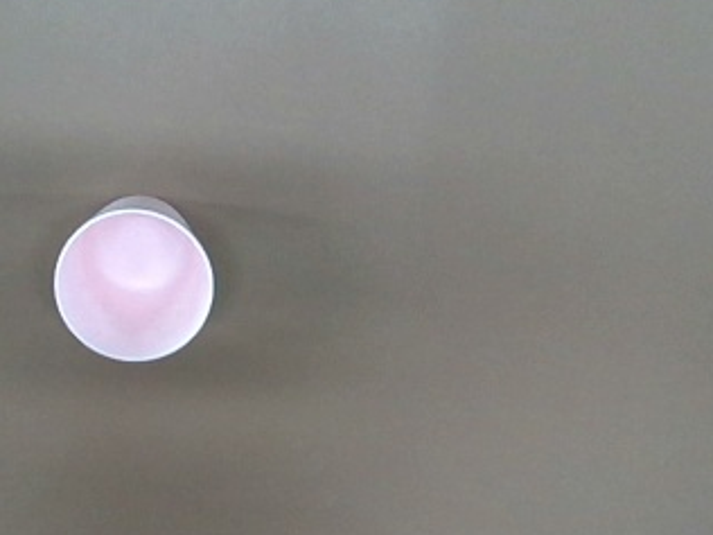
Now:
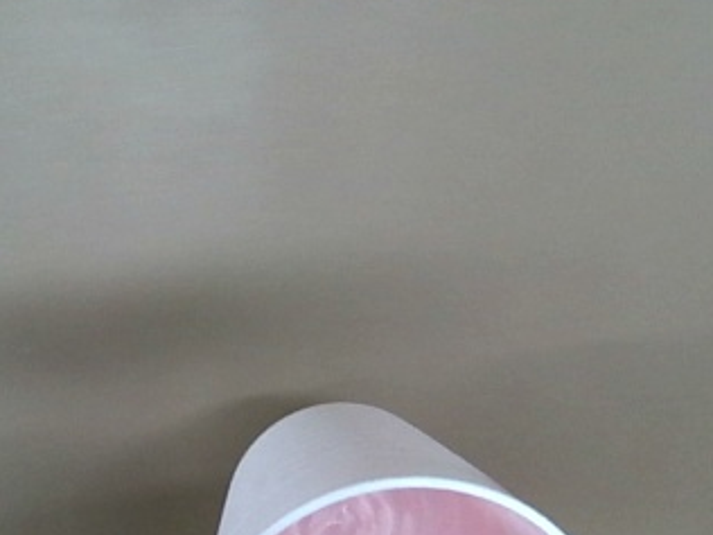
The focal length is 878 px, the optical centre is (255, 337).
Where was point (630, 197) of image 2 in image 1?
[645, 84]
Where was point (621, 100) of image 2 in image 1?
[656, 24]
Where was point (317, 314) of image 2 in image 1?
[448, 112]
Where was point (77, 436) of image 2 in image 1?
[297, 152]
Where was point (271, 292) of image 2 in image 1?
[426, 93]
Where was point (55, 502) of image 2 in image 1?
[275, 187]
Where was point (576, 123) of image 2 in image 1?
[626, 32]
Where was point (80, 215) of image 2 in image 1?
[332, 22]
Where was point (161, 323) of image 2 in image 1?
[360, 97]
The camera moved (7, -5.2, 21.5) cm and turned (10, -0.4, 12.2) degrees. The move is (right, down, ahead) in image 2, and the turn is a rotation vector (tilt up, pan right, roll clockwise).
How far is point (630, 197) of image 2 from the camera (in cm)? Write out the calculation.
Same point in image 1: (645, 84)
Lens distortion: small
With the camera's turn undone = (645, 84) rotated by (-10, 0.4, -12.2) degrees = (592, 169)
Disparity in x = 592 - 630 = -38 px
Pixels from centre = 592 - 255 = 337 px
Depth = (focal length * move right - pixels from centre * move ahead) / disparity = (878 * 7 - 337 * 21.5) / (-38) = (6146 - 7245.5) / (-38) = -1099.5 / (-38) = 28.9 cm
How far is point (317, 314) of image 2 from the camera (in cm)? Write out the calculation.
Same point in image 1: (448, 112)
Lens distortion: small
With the camera's turn undone = (448, 112) rotated by (-10, 0.4, -12.2) degrees = (414, 234)
Disparity in x = 414 - 317 = 97 px
Pixels from centre = 414 - 255 = 159 px
Depth = (focal length * move right - pixels from centre * move ahead) / disparity = (878 * 7 - 159 * 21.5) / 97 = (6146 - 3418.5) / 97 = 2727.5 / 97 = 28.1 cm
